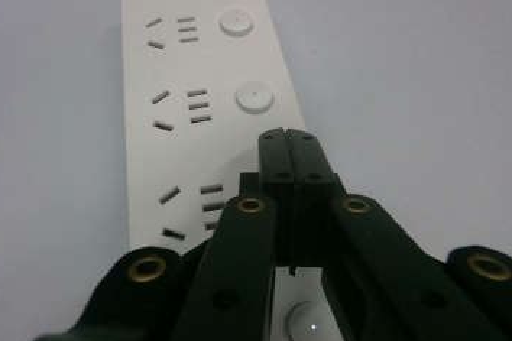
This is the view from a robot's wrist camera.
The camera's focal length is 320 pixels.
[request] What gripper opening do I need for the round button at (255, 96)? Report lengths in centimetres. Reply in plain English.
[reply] About 1.4 cm, judging by the image.
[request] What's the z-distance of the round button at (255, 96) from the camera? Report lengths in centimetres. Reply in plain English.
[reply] 12.3 cm or so.
